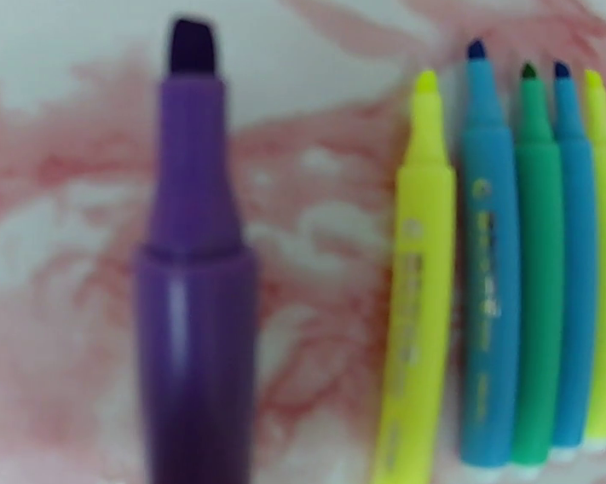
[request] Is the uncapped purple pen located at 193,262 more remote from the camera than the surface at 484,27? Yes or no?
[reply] no
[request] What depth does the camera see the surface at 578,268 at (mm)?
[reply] The estimated depth of the surface at 578,268 from the camera is 149 mm.
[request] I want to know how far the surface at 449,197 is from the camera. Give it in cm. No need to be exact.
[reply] The estimated depth of the surface at 449,197 from the camera is 14 cm.
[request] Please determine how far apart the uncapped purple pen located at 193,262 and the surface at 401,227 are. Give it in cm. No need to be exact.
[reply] In the real scene, the uncapped purple pen located at 193,262 and the surface at 401,227 are separated by 9 cm, point to point.
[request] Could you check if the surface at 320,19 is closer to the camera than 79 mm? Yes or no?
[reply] no
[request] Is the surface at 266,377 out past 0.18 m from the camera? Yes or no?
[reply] no
